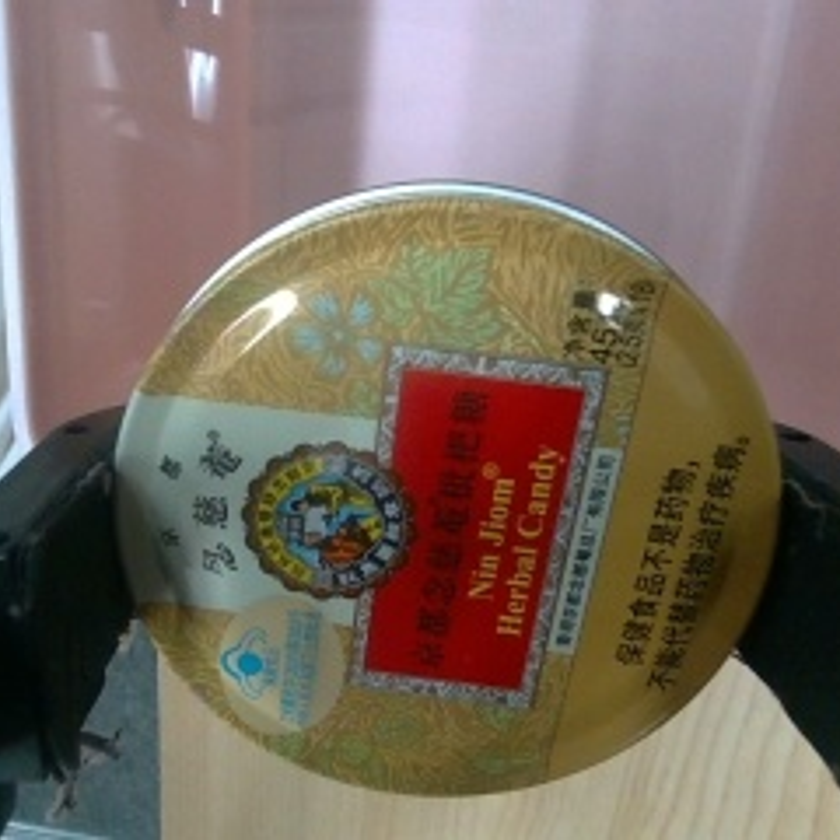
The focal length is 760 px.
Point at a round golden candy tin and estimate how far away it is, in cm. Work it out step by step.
Location: (453, 460)
Edge pixels: (223, 270), (668, 715)
Size in the image = sqrt((668 - 223)^2 + (715 - 270)^2) = 629 px
True size: about 6.9 cm
Distance = focal length * true size / size in the image = 760 * 6.9 / 629 = 8.3 cm
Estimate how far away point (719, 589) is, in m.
0.081
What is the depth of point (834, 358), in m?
0.221
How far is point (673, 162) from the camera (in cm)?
21.0
